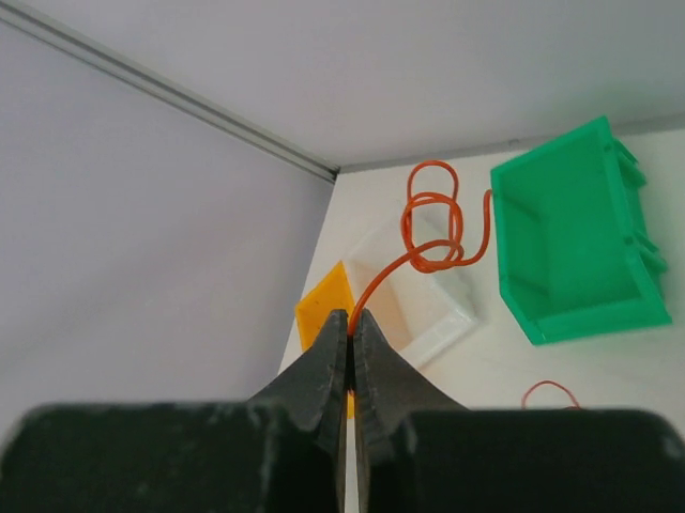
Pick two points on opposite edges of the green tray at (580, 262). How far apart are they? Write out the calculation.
Physical size ≈ 18.3 cm
Edges: (560, 137), (592, 334)
Apparent size = √((592 - 560)² + (334 - 137)²) = 200 px
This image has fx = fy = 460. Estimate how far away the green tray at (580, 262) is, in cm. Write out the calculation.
Distance from the camera = focal length · physical size / apparent size = 460 · 18.3 / 200 = 42.1 cm
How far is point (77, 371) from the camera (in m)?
0.685
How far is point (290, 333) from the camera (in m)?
0.890
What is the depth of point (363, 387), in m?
0.085
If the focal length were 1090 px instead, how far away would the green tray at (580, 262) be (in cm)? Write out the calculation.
Distance from the camera = focal length · physical size / apparent size = 1090 · 18.3 / 200 = 99.7 cm
